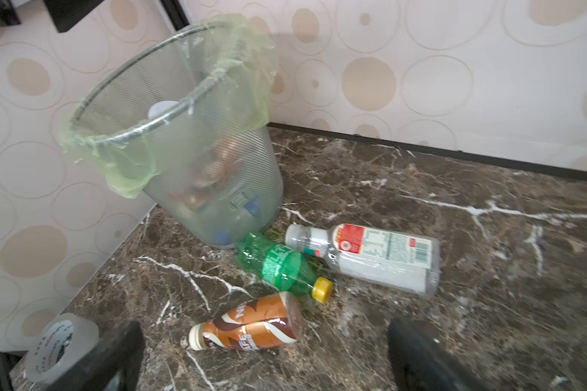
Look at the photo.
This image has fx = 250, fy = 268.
| the green bottle at 276,266 measured length | 156 millimetres. |
| 3D dist the green bottle at 276,266 to the brown bottle at 248,327 | 82 millimetres. |
| camera range to the marble | 323 millimetres. |
